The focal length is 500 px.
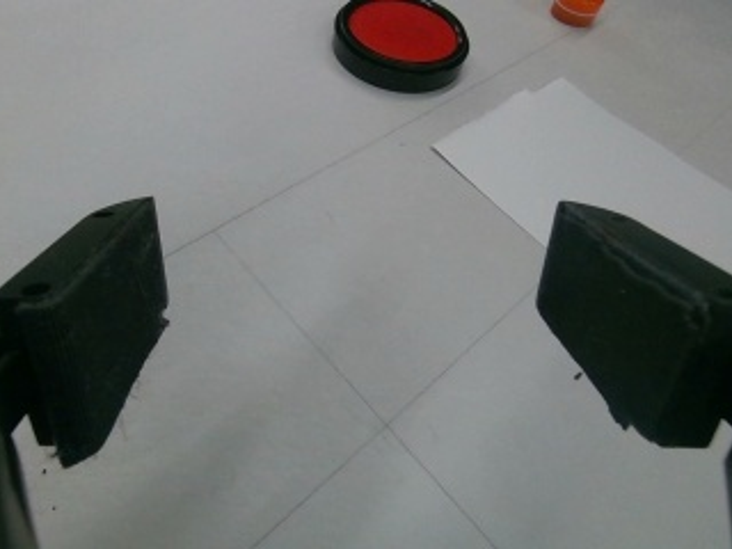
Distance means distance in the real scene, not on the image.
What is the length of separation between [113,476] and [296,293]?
3.10 inches

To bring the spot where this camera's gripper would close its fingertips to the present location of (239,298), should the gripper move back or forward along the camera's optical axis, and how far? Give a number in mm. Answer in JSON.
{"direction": "forward", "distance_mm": 59}

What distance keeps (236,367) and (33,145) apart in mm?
125

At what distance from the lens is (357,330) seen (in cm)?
17.0

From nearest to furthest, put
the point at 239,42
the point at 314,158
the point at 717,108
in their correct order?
the point at 314,158 → the point at 239,42 → the point at 717,108

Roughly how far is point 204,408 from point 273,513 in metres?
0.036

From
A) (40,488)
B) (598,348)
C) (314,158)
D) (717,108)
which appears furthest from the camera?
(717,108)

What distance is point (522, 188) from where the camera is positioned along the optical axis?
223 millimetres

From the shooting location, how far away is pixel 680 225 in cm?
22.9

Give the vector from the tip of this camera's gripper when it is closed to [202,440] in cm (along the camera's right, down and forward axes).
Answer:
(-4.2, 5.3, 3.2)

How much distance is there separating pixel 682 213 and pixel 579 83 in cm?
9.1

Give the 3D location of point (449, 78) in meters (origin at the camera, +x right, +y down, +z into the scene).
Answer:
(0.041, -0.097, 0.250)

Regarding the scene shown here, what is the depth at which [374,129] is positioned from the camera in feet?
0.743

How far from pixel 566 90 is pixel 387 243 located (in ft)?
0.494

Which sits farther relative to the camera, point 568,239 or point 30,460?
point 30,460

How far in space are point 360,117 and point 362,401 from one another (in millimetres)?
134

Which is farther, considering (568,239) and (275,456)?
(275,456)

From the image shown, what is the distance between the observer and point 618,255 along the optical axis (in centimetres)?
8.5

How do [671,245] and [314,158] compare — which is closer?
[671,245]

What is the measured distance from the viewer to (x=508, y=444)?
0.519 feet

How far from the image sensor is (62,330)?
2.56 inches

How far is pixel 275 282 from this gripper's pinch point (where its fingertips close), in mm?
71

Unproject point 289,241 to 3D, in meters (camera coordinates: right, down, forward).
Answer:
(-0.029, -0.012, 0.184)

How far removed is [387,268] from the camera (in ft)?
0.610

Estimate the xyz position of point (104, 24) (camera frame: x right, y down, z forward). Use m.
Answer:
(-0.129, -0.124, 0.233)

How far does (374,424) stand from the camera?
0.502 feet

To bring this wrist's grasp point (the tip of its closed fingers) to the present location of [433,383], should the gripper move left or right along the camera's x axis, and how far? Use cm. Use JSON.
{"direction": "right", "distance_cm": 2.7}
